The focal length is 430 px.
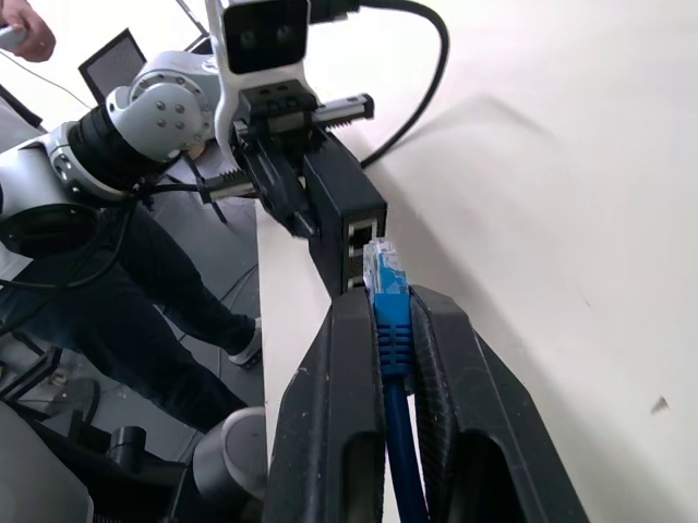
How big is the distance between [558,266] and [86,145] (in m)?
0.300

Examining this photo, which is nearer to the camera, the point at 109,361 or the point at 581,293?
the point at 581,293

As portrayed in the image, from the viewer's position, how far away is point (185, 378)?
0.905m

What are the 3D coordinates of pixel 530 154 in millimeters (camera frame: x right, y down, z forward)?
(112, -64, 257)

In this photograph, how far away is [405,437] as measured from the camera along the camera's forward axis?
7.7cm

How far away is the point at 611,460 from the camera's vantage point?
151 mm

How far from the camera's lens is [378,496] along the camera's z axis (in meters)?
0.061

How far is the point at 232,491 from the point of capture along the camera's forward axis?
0.379 meters

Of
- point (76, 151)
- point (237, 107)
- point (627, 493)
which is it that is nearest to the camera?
point (627, 493)

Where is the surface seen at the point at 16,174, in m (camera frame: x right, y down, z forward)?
(-0.226, -0.059, 0.294)

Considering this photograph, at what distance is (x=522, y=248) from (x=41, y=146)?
0.327 m

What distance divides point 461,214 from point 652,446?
0.147 m

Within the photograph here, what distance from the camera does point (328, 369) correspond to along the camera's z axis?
0.066 metres

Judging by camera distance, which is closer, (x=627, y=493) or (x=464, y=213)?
(x=627, y=493)

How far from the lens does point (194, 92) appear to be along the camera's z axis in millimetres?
264

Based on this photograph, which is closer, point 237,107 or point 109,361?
point 237,107

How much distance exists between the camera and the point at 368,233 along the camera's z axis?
16.7 centimetres

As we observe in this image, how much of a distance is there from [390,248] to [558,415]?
118 millimetres

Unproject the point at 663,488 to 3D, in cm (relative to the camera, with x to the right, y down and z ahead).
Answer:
(10.5, 7.6, 14.0)

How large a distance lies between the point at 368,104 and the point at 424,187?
0.082 metres

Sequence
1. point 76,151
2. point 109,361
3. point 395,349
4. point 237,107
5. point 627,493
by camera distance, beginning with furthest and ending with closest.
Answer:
point 109,361
point 76,151
point 237,107
point 627,493
point 395,349

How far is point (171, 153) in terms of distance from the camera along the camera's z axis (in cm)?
28.9

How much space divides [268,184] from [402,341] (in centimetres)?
12.2
